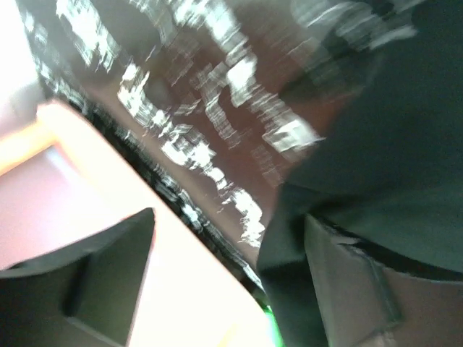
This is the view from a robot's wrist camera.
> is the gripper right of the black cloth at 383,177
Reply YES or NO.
NO
